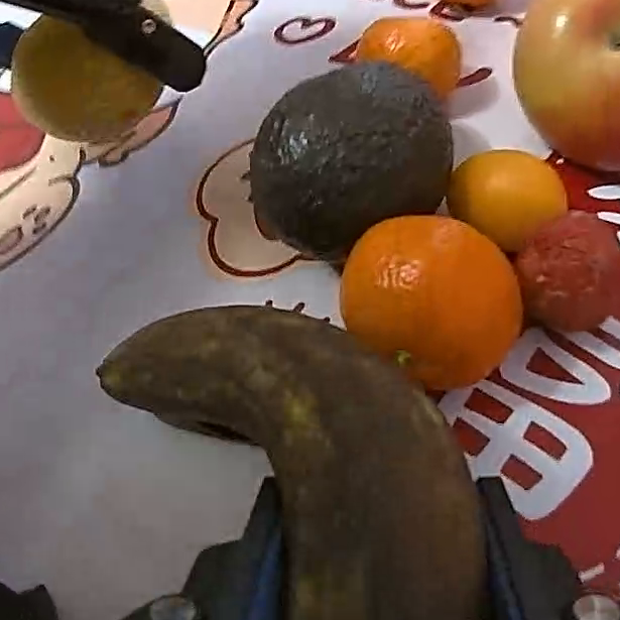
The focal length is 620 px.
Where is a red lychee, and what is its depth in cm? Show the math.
Position in the image: (567, 270)
Edges: (556, 332), (575, 211)
Span in pixels = √((575 − 556)² + (332 − 211)²) = 122 px
Actual span ≈ 3.2 cm
Distance from the camera = focal length × actual span / span in pixels = 620 × 3.2 / 122 = 16.3 cm
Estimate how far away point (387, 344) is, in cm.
14.1
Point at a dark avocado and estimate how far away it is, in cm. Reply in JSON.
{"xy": [350, 164], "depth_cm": 15.4}
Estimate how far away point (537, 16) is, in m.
0.175
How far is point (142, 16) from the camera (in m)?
0.165
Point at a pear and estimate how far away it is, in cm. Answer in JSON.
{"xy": [83, 84], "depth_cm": 17.6}
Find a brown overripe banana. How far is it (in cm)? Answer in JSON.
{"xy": [350, 507], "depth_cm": 9.3}
